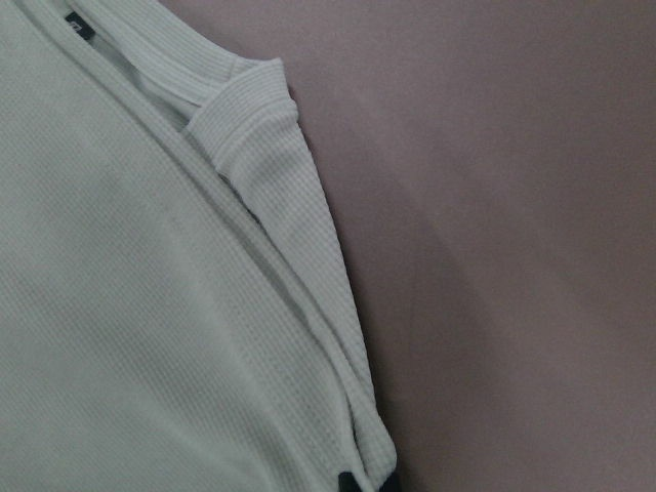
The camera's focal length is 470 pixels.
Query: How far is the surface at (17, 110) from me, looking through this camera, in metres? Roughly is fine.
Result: It's roughly 0.20 metres from the lens.
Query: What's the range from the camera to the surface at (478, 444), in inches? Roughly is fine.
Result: Estimated at 7 inches.
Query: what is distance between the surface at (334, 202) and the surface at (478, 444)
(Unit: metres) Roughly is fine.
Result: Estimated: 0.11 metres.
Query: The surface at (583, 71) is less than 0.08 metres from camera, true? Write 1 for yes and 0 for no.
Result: 0
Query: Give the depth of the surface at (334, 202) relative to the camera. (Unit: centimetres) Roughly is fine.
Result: The surface at (334, 202) sits about 19 centimetres away.
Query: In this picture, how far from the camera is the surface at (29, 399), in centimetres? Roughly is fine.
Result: The camera is 20 centimetres from the surface at (29, 399).
